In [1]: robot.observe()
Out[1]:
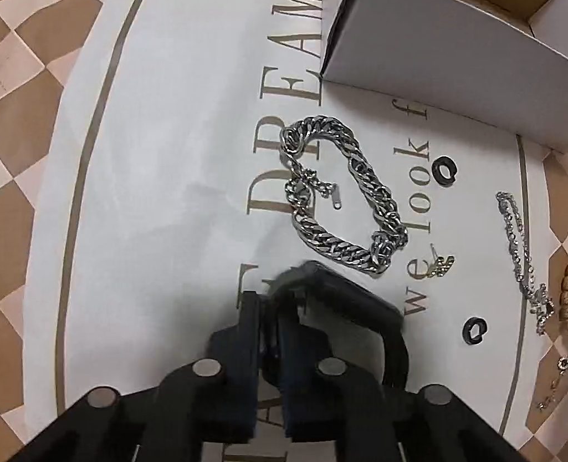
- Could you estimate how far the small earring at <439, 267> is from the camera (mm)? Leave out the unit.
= 142
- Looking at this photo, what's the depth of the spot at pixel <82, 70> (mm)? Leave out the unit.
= 130
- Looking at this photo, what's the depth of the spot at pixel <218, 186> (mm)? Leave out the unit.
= 133
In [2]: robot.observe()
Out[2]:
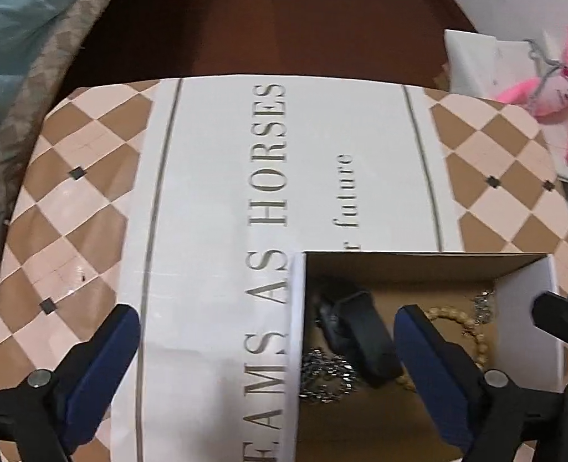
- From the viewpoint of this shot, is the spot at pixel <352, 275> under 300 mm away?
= yes
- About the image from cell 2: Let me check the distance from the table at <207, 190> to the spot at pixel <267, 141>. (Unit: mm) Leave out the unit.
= 65
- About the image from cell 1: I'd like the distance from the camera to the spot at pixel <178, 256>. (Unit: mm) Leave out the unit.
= 127
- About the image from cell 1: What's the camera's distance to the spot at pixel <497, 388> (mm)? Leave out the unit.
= 140
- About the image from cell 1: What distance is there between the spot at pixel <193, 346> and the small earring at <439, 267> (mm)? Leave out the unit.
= 110
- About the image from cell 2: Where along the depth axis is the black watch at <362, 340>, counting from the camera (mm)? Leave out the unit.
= 175
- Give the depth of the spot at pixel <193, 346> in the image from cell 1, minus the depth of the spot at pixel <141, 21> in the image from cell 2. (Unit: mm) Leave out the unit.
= -839
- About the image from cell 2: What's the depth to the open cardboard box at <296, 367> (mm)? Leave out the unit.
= 152
